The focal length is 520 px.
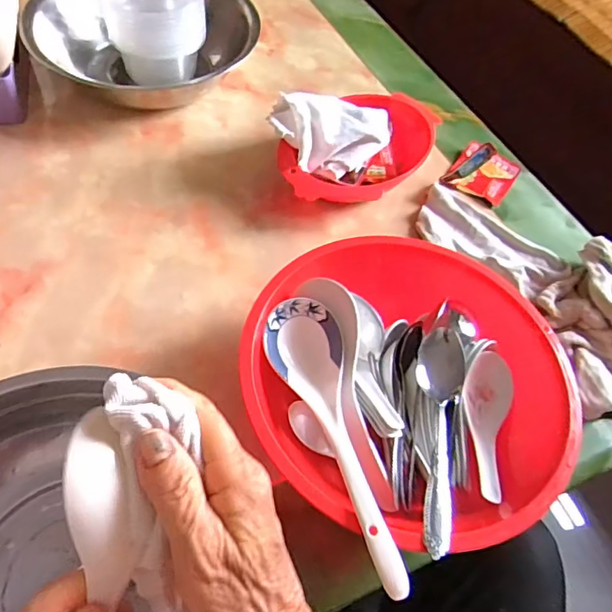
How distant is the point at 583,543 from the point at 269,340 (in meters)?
0.761

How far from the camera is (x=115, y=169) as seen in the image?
22.48 inches

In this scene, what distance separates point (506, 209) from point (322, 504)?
435mm

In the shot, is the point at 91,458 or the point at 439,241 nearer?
the point at 91,458

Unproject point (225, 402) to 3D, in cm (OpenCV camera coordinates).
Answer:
(-6.8, 8.2, 43.3)

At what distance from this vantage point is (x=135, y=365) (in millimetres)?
447

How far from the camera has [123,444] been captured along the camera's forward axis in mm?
225

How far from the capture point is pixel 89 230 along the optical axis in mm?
522

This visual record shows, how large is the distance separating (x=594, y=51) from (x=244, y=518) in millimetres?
1083

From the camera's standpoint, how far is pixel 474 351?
431 mm

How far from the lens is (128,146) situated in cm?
59.4

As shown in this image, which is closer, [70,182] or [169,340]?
[169,340]

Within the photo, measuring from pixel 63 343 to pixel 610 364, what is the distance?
50.2cm

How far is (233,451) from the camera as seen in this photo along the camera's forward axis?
23.2cm

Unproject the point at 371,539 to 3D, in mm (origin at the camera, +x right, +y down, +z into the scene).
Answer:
(39, 143, 320)

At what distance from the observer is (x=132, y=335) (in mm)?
464

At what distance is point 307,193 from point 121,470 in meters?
0.369

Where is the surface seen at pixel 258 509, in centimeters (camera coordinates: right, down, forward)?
(-2.1, 8.8, 22.3)

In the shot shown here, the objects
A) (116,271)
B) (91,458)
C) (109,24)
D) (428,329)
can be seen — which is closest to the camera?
(91,458)

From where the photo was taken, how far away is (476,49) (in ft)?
3.976

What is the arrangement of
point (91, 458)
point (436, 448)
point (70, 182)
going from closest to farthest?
point (91, 458) < point (436, 448) < point (70, 182)

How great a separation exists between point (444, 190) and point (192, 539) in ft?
1.654

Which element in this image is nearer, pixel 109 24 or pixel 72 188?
pixel 72 188
